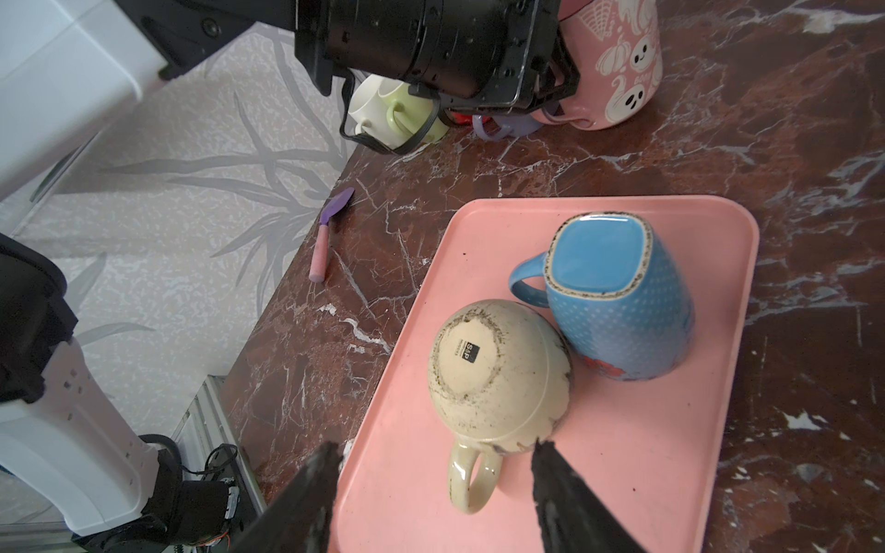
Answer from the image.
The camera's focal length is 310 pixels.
If the photo were rotated a quarter turn counterclockwise, would the blue mug end up nearer the top or bottom?

Top

Would cropping away the left half of this picture keep the blue mug in view?

Yes

